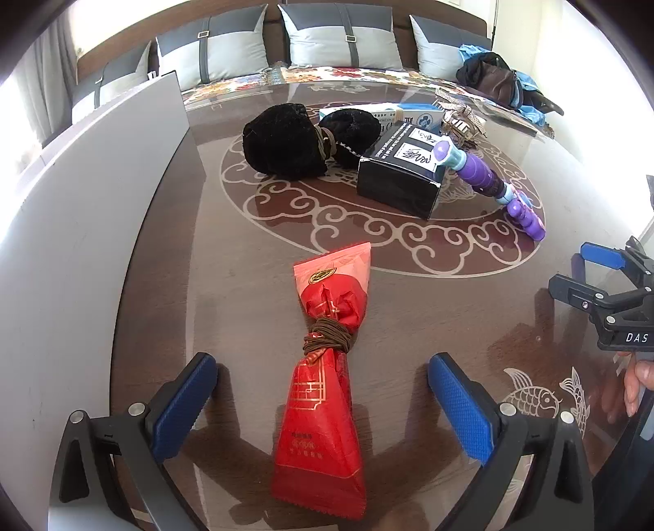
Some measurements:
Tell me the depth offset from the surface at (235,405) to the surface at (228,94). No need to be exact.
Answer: 28 centimeters
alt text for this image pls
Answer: A gripper's blue-padded jaws sit either side of a red packet tied with brown cord on a glossy brown table.
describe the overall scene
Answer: A wrist-style wide-angle view looks over a glossy brown table with a decorative pattern, where a red packet tied with cord lies between two blue-padded jaws. Further back are a black fuzzy item, a black box, a blue-and-white carton, a metallic clip-like item and a purple and light-blue segmented toy. Behind the table are grey and white cushions, some dark and blue fabric, and a second gripper with a hand at the right edge.
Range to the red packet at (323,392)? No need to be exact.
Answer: 8 centimeters
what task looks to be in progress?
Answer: Probably picking up the tied red packet
